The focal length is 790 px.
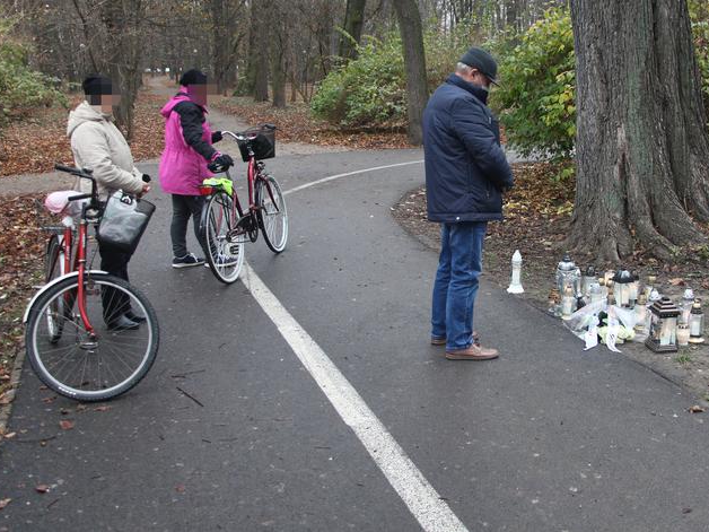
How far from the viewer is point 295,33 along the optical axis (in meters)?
41.8

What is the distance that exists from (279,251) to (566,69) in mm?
5511

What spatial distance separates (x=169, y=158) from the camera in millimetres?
7567

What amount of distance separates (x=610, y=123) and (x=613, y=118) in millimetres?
66

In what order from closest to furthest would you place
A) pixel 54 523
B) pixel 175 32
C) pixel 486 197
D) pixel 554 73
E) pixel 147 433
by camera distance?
pixel 54 523 → pixel 147 433 → pixel 486 197 → pixel 554 73 → pixel 175 32

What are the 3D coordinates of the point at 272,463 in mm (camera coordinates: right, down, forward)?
(-419, 1012, 4062)

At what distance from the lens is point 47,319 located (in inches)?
188

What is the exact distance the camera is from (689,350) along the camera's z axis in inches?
221

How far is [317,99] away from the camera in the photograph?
22555mm

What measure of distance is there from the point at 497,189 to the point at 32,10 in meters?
17.9

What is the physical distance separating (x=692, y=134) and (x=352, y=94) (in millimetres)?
14001

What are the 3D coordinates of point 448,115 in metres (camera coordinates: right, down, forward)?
(0.60, -0.96, 5.07)

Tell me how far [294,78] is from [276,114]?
925cm

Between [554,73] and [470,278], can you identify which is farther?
[554,73]

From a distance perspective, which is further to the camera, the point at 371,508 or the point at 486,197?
the point at 486,197

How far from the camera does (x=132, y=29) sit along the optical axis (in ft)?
66.1

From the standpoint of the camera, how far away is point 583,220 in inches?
328

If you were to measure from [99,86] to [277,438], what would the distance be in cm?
290

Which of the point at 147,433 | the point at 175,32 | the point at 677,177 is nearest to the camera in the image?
the point at 147,433

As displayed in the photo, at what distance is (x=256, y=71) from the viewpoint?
4235 cm

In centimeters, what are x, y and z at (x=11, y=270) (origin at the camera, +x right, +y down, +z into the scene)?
(-355, 5, 824)

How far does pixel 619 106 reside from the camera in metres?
7.94

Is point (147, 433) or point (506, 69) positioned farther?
point (506, 69)
